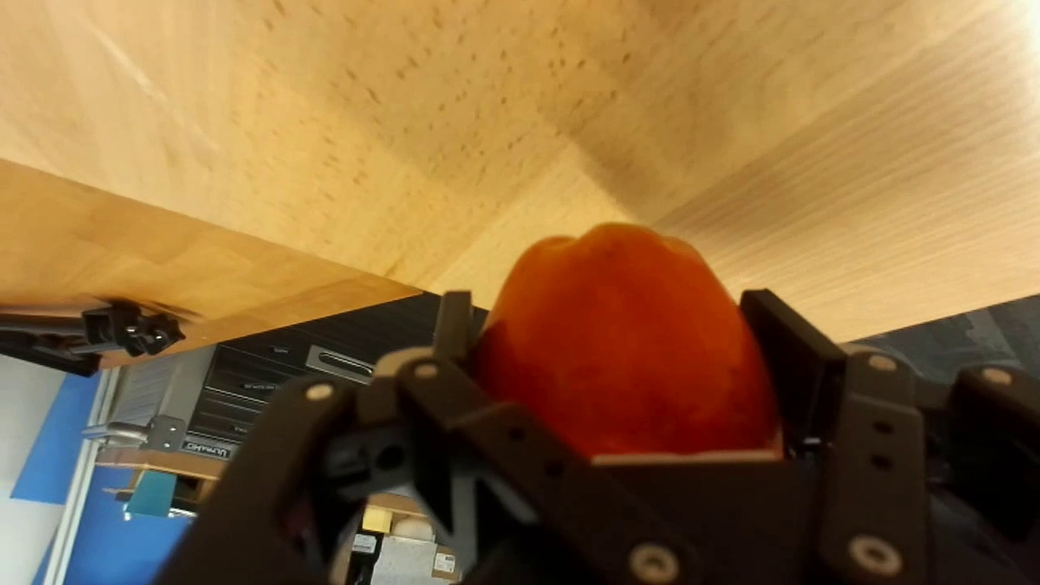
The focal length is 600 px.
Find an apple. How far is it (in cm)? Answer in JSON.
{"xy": [626, 348], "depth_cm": 11.7}
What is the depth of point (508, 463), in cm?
8.4
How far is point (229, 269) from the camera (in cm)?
70.7
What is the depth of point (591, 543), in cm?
7.0
